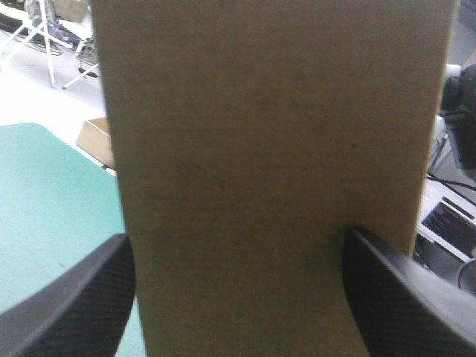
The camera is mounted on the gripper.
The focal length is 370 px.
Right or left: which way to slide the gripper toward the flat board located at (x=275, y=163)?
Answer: right
